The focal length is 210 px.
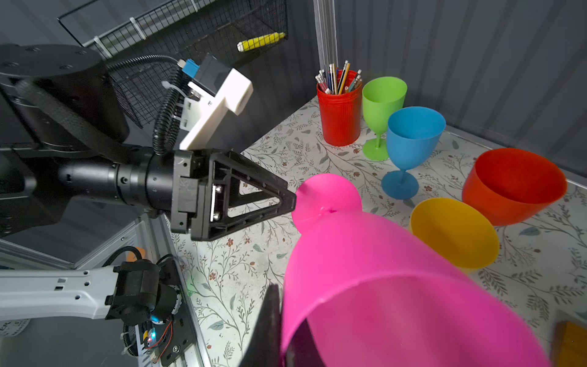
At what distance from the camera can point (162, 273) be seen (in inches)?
19.26

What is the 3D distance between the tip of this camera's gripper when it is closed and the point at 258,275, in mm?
377

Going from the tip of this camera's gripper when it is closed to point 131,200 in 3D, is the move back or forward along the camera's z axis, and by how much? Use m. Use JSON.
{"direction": "forward", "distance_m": 0.092}

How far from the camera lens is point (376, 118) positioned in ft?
1.410

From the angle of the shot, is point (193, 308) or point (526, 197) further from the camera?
point (193, 308)

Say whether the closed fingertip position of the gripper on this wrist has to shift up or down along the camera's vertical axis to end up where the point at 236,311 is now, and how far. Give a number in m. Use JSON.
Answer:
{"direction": "down", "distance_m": 0.197}

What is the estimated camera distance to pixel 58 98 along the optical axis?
0.131 m

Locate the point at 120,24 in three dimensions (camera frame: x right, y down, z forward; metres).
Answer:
(-0.321, -0.287, 0.407)

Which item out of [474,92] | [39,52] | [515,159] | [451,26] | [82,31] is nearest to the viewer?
[39,52]

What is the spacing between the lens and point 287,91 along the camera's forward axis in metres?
0.726

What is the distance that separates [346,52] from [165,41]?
541 millimetres

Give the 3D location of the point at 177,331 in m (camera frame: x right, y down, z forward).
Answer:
(-0.211, 0.286, 0.412)

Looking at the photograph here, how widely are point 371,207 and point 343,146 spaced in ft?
0.636

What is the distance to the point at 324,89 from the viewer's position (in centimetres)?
51.7

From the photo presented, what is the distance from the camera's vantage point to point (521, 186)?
286 millimetres

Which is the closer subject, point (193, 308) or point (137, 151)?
point (137, 151)

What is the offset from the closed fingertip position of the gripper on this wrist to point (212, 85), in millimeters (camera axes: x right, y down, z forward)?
(-60, -126, 85)

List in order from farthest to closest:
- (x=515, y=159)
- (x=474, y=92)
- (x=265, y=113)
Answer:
(x=265, y=113) → (x=474, y=92) → (x=515, y=159)

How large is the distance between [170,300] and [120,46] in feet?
1.600

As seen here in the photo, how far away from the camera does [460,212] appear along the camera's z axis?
26.0 cm

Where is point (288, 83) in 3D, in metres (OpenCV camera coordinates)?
(0.019, -0.308, 0.713)

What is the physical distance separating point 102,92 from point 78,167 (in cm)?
7.1

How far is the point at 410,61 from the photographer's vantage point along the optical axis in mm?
538

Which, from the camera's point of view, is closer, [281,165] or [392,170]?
[392,170]

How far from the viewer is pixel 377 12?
21.01 inches

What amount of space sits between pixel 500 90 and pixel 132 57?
0.771 metres

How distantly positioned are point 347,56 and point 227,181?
28.00 inches
